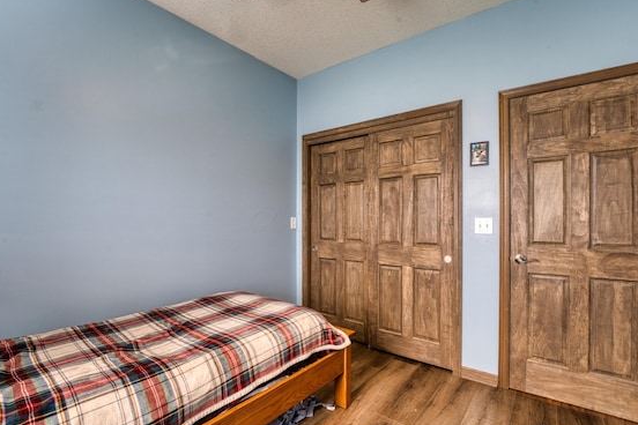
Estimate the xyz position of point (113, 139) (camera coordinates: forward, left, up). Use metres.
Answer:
(2.11, 1.40, 0.50)

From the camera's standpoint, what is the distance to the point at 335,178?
3174 mm

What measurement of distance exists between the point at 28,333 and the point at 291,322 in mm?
1529

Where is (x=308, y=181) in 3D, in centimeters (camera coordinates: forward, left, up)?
(337, 12, 33)

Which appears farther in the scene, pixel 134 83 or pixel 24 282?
pixel 134 83

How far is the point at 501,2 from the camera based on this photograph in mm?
2219

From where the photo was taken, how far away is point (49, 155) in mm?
1851

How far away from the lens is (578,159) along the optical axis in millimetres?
1929

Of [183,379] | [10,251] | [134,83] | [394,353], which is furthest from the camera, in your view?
[394,353]

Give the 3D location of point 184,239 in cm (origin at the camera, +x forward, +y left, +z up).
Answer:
(247, 109, -22)

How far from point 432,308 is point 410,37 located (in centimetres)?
232

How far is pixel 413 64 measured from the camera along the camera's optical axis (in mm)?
2646

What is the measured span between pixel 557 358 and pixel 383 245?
1454 millimetres

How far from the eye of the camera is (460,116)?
7.81 feet

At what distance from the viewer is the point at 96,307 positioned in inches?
78.8

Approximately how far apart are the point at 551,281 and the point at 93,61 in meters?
3.37

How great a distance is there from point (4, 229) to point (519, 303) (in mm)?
3217

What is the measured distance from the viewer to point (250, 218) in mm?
2979

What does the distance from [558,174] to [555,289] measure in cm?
76

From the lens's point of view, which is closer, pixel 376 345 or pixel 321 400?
pixel 321 400

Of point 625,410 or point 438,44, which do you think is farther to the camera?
point 438,44

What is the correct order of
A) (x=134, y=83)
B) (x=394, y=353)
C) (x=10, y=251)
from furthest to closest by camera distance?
(x=394, y=353), (x=134, y=83), (x=10, y=251)

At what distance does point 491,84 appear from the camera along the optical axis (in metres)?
2.26
